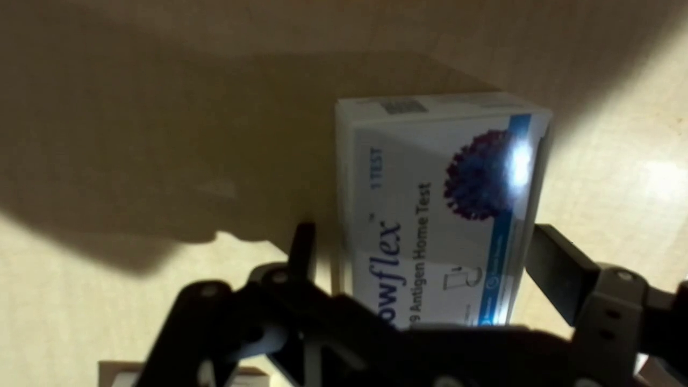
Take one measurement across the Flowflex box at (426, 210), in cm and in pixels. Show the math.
Physical span ≈ 7.1 cm
Endpoints: (340, 213), (536, 207)
Span in the image = √((536 - 340)² + (213 - 207)²) = 196 px
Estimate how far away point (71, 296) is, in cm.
15.1
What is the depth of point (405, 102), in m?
0.133
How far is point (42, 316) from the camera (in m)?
0.153
